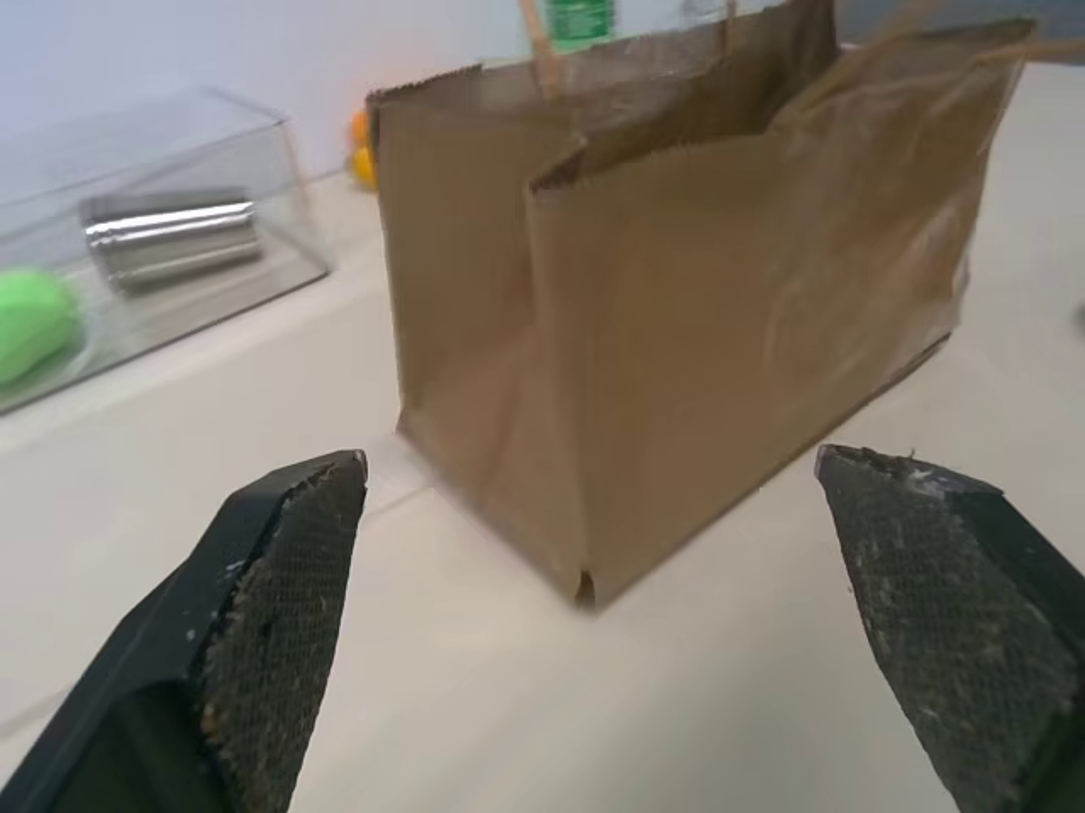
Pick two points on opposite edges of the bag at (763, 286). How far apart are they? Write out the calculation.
Actual size ≈ 22.5 cm
Opposite edges: (399, 364), (967, 244)
Size in pixels = √((967 - 399)² + (364 - 244)²) = 581 px
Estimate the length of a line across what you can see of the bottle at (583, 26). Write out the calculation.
Actual size ≈ 5.5 cm
Opposite edges: (550, 26), (612, 26)
Size in pixels = 612 - 550 = 62 px
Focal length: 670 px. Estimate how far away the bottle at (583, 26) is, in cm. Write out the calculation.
Depth = focal length × actual size / size in pixels = 670 × 5.5 / 62 = 59.4 cm
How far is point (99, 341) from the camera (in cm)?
38.0
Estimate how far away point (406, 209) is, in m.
0.202
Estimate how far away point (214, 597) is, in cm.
6.1
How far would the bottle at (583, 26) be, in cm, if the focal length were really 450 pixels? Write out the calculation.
Depth = focal length × actual size / size in pixels = 450 × 5.5 / 62 = 39.9 cm
